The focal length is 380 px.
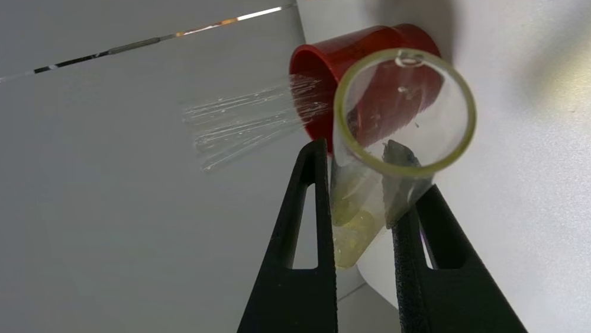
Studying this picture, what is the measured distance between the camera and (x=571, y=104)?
0.647 ft

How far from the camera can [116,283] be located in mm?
421

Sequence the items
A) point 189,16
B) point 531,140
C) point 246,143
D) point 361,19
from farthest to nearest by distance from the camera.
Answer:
1. point 246,143
2. point 189,16
3. point 361,19
4. point 531,140

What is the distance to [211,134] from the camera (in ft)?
1.397

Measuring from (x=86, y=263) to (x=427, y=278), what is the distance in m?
0.411

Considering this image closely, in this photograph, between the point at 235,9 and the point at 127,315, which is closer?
the point at 235,9

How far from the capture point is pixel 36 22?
33.4cm

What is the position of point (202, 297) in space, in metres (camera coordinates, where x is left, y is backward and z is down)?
(0.111, -0.471, 0.158)

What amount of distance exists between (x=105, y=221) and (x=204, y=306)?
6.24 inches

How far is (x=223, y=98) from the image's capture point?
420mm

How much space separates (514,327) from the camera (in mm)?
66

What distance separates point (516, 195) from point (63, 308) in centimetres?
43.5

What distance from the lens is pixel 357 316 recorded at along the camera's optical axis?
60.2cm

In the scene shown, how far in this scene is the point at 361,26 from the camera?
33.4cm

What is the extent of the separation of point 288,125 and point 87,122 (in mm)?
208

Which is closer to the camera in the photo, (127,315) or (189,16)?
(189,16)

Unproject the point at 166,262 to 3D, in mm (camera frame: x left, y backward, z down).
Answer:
(143, -440, 107)
